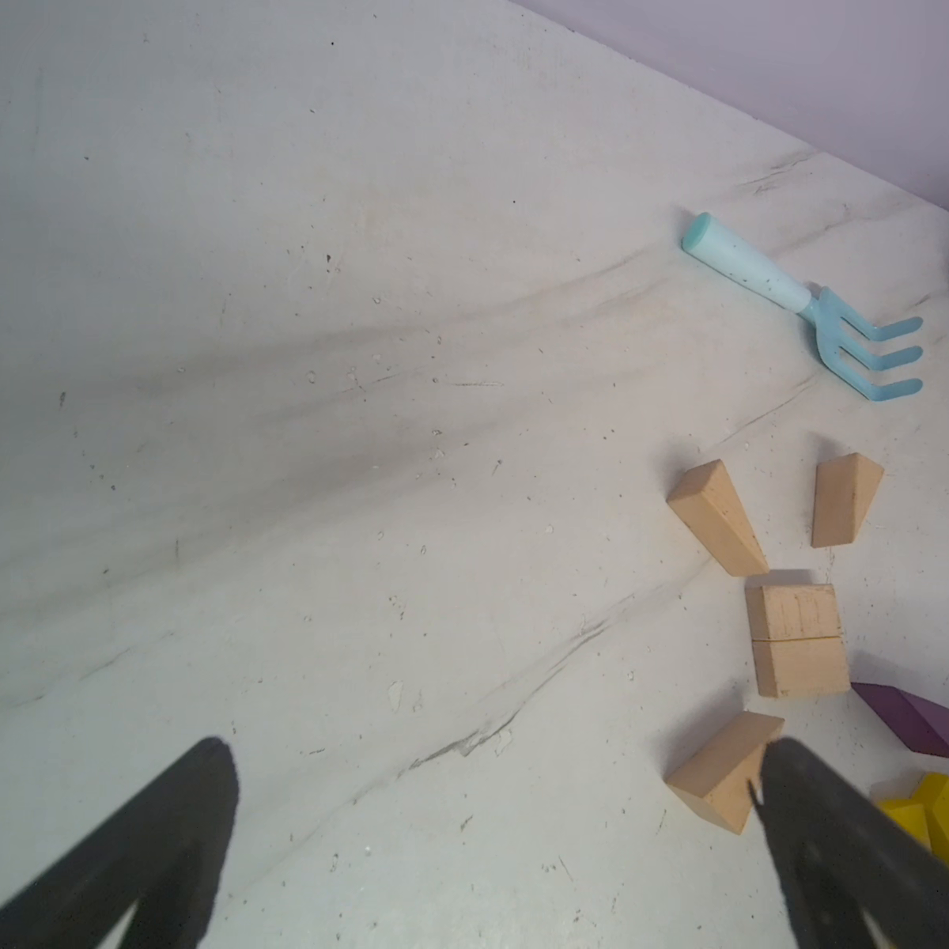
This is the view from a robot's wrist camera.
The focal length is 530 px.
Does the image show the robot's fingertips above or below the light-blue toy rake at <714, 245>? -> below
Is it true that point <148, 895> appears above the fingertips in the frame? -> no
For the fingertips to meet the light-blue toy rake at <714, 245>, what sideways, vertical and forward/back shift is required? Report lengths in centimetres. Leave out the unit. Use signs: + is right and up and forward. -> [14.2, 5.0, 32.3]
